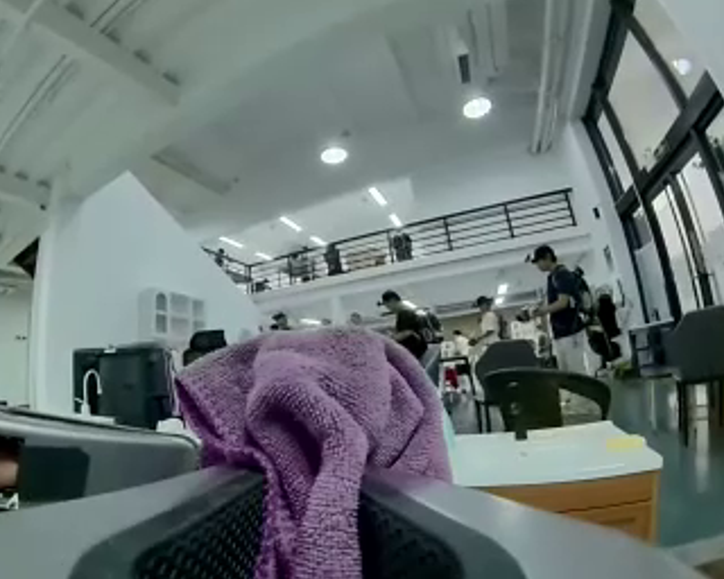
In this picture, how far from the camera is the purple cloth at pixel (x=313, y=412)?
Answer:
Roughly 9.0 cm from the viewpoint.
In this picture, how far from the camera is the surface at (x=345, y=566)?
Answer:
Roughly 7.7 cm from the viewpoint.
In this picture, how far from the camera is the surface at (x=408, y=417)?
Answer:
Roughly 11.0 cm from the viewpoint.
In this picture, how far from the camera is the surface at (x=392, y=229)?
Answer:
Roughly 703.4 cm from the viewpoint.
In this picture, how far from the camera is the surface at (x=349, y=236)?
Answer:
Roughly 752.3 cm from the viewpoint.
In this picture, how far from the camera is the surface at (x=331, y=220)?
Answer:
Roughly 749.5 cm from the viewpoint.
